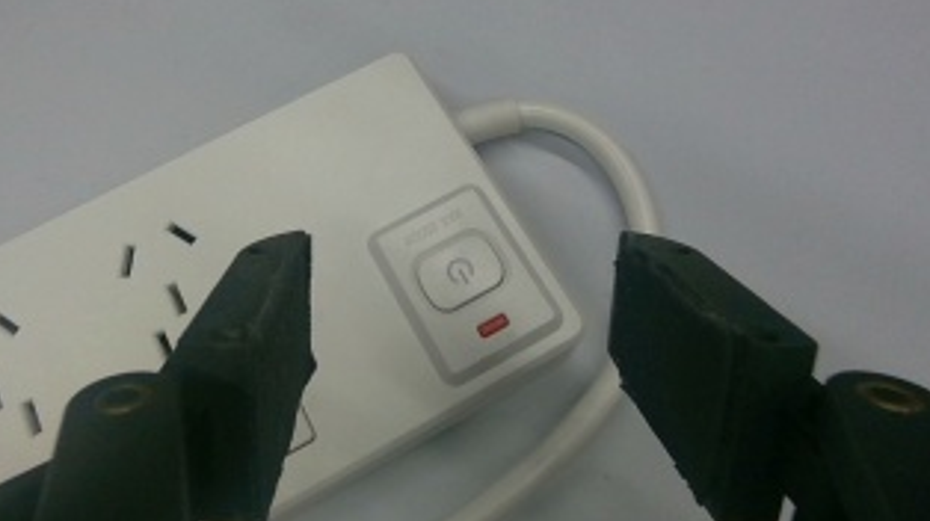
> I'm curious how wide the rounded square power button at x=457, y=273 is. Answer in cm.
1.7 cm
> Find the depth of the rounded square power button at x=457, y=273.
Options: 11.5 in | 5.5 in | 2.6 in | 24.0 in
5.5 in
